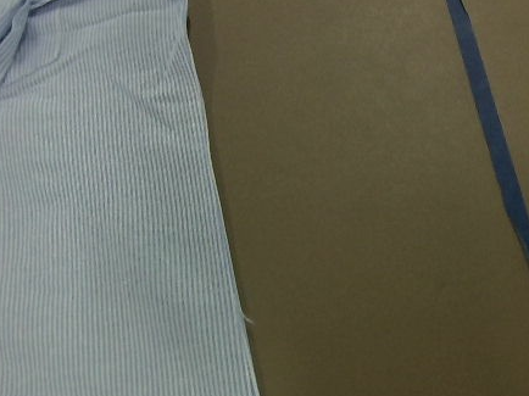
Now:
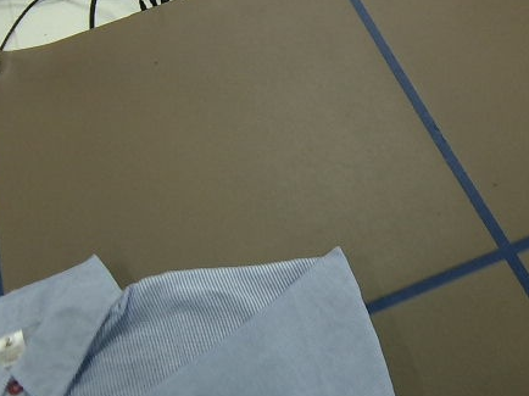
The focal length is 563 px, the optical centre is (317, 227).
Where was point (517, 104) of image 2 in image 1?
out of view
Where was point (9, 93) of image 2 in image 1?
out of view
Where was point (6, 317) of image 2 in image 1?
out of view
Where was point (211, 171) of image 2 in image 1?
out of view
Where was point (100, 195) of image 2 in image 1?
out of view
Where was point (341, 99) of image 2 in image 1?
out of view
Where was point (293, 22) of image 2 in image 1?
out of view
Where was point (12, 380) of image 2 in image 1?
out of view
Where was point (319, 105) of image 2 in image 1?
out of view
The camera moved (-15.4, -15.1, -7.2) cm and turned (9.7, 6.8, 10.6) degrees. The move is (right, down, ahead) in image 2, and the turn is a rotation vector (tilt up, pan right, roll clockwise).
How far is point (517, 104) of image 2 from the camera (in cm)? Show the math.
In image 1: out of view, so can't triangulate
Depth ≈ 50.7 cm
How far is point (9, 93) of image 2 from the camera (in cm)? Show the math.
In image 1: out of view, so can't triangulate
Depth ≈ 56.8 cm
